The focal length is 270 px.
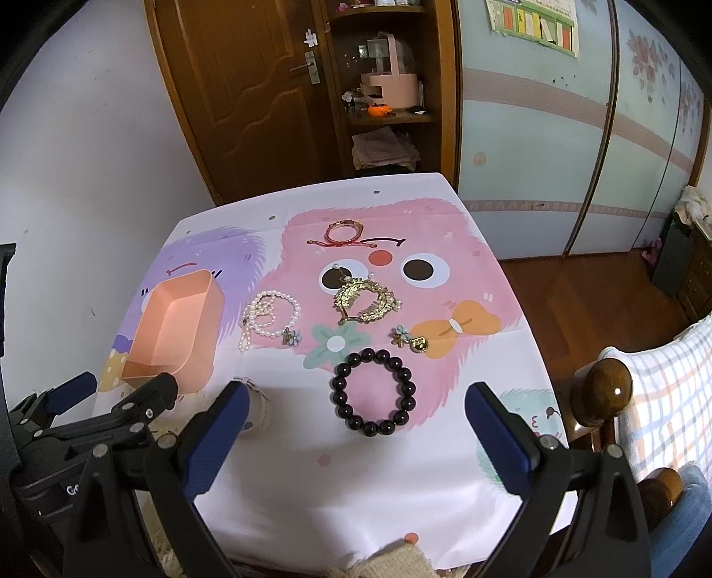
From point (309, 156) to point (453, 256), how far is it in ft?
4.36

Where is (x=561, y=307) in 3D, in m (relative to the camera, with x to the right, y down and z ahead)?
(0.982, 0.007, 1.040)

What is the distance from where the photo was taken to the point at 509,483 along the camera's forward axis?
0.214 feet

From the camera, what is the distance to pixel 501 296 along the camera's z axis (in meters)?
0.32

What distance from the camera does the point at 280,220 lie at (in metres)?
0.49

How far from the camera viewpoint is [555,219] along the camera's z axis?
101.2cm

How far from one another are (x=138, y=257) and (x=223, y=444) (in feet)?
3.88

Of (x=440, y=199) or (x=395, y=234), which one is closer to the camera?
(x=395, y=234)

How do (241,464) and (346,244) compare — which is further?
(346,244)

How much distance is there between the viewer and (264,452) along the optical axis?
235 mm

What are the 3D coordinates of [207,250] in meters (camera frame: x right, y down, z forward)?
(-0.290, -0.109, 0.467)

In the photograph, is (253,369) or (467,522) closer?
(467,522)

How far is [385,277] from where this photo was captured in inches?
14.18

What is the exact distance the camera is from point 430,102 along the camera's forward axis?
2.349ft

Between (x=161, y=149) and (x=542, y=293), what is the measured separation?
2.02m

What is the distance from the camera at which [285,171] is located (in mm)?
1427

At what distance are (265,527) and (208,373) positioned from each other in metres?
0.19

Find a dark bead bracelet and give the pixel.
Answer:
[374, 391]
